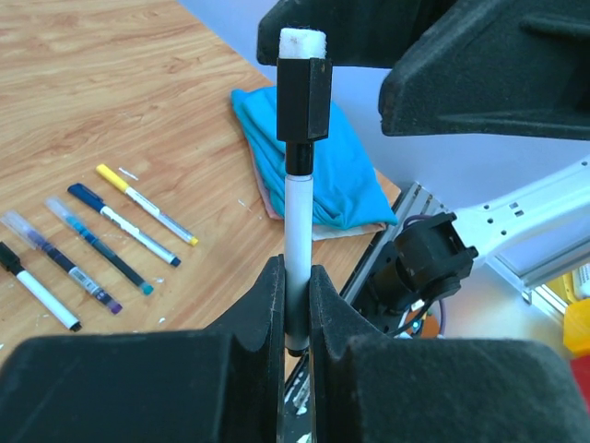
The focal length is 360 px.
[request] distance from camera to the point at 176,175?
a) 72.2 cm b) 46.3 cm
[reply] b
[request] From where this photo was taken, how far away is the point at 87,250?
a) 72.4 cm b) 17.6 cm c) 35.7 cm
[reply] c
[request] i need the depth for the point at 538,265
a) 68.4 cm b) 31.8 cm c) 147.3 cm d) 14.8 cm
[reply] a
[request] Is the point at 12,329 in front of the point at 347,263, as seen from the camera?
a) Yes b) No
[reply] a
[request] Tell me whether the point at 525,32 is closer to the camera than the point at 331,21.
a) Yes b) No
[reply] a
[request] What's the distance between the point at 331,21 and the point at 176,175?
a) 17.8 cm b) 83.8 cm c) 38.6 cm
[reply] c
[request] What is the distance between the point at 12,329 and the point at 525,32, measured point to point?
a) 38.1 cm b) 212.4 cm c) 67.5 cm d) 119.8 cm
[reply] a
